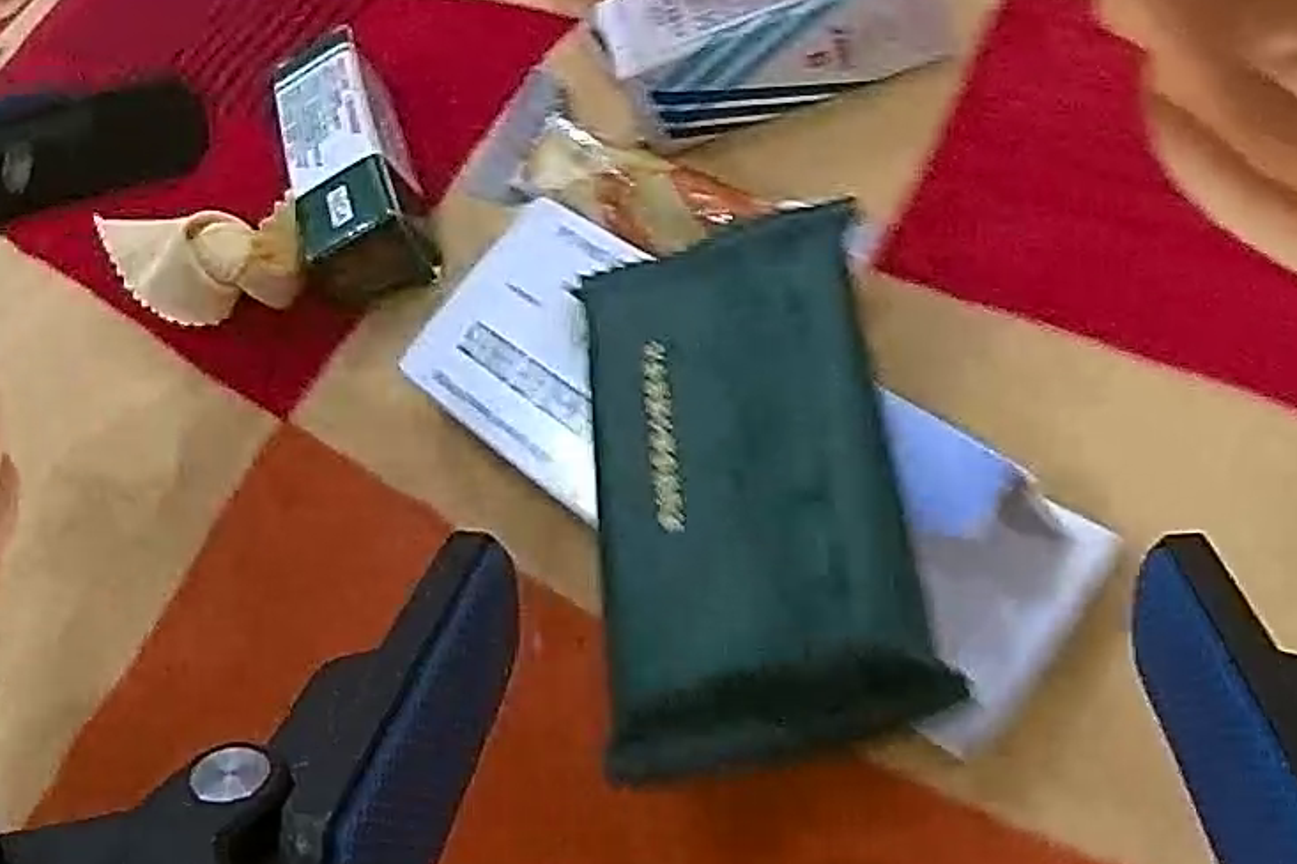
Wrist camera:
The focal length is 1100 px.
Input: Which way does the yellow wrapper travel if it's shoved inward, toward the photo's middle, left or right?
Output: Right.
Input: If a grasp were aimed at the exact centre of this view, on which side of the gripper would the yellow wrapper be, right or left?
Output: Left.
